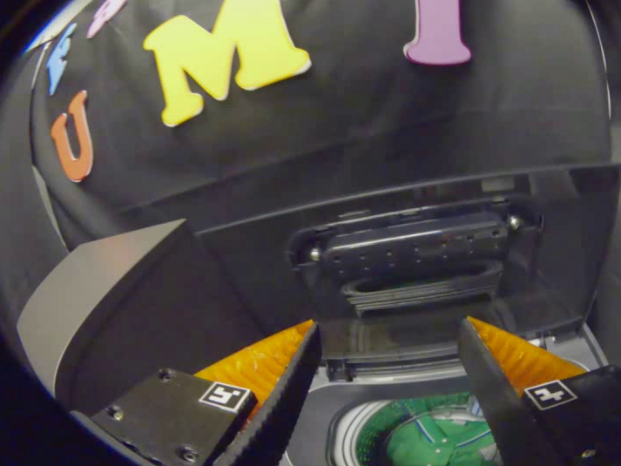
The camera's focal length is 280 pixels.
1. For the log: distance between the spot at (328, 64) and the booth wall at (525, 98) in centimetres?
Around 37.9 centimetres, point to point.
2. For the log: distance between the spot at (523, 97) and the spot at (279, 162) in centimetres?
Roughly 50.3 centimetres in a straight line.
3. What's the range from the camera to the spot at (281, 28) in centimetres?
Somewhere near 35.8 centimetres.
